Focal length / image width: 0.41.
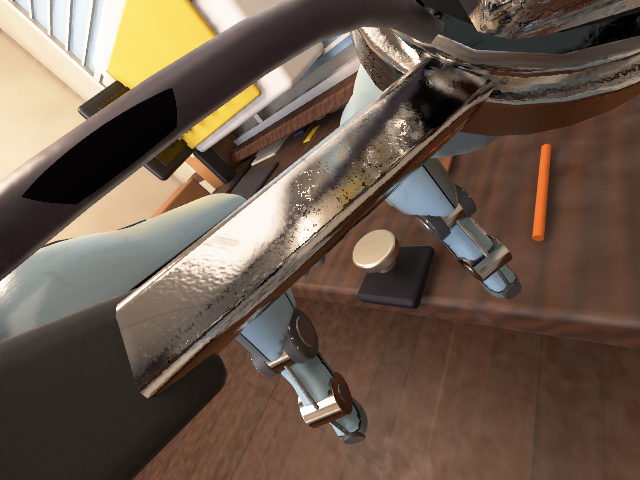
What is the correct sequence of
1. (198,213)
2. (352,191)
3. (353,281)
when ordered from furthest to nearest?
(353,281) → (198,213) → (352,191)

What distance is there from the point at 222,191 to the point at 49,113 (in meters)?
1.475

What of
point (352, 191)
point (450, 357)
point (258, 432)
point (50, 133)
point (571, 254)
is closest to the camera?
point (352, 191)

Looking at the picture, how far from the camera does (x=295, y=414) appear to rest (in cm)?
124.0

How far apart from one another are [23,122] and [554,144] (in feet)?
8.486

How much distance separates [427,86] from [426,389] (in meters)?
1.144

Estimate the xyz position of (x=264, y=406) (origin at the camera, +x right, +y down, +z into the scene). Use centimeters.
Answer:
(-27.2, 81.7, 137.5)

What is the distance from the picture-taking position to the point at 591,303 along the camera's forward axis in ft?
0.777

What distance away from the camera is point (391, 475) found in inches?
34.91

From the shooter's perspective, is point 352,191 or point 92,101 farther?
point 92,101

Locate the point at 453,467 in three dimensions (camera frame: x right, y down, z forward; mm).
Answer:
(385, 657, 809)

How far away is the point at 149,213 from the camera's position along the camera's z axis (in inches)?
84.93

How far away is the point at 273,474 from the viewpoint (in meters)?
1.127

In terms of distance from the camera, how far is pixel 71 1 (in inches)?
47.35

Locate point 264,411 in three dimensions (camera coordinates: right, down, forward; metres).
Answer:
(-0.268, 0.830, 1.355)

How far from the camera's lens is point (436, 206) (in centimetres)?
13.3

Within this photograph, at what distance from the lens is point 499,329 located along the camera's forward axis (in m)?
0.961

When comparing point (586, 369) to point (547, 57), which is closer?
point (547, 57)

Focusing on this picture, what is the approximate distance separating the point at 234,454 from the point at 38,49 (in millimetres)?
2527

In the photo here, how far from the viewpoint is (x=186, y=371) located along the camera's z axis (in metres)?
0.031

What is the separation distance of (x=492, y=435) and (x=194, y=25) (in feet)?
4.584

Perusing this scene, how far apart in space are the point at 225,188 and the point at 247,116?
17.90 inches

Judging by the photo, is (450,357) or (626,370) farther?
(450,357)
